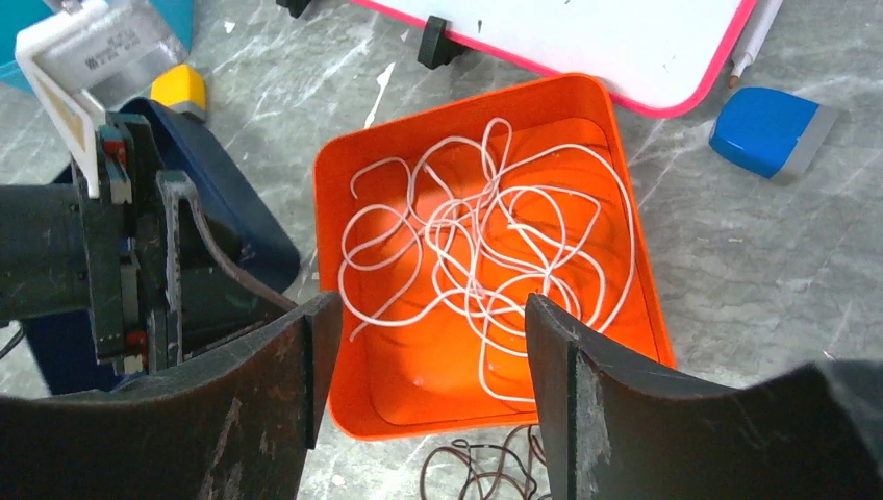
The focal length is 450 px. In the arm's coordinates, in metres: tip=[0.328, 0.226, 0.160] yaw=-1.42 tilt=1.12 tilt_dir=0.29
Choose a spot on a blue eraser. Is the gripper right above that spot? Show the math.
Blue eraser: pixel (774, 125)
Going straight down, the gripper lands at: (505, 328)
Gap right in the picture ≈ 0.158 m
Gap up in the picture ≈ 0.107 m
Picture right, in the arm's axes = (cos(yaw), sin(yaw)) = (cos(-1.42), sin(-1.42)) = (0.150, -0.989)
Picture up, in the arm's axes = (-sin(yaw), cos(yaw)) = (0.989, 0.150)
Move = gap right * picture right + gap up * picture up = 0.158 * (0.150, -0.989) + 0.107 * (0.989, 0.150) = (0.130, -0.140) m
New position = tip + move = (0.328, 0.226) + (0.130, -0.140) = (0.458, 0.086) m
Length of the move = sqrt(0.130^2 + (-0.140)^2) = 0.191 m
Lined up (within 0.02 m)? 0.191 >= 0.02, so no
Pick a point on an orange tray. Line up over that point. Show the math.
Orange tray: pixel (406, 390)
Going straight down, the gripper lands at: (505, 328)
Gap right in the picture ≈ -0.068 m
Gap up in the picture ≈ -0.039 m
Picture right, in the arm's axes = (cos(yaw), sin(yaw)) = (cos(-1.42), sin(-1.42)) = (0.150, -0.989)
Picture up, in the arm's axes = (-sin(yaw), cos(yaw)) = (0.989, 0.150)
Move = gap right * picture right + gap up * picture up = -0.068 * (0.150, -0.989) + (-0.039) * (0.989, 0.150) = (-0.049, 0.061) m
New position = tip + move = (0.328, 0.226) + (-0.049, 0.061) = (0.279, 0.287) m
Length of the move = sqrt((-0.049)^2 + 0.061^2) = 0.078 m
Lined up already (within 0.02 m)? 0.078 >= 0.02, so no
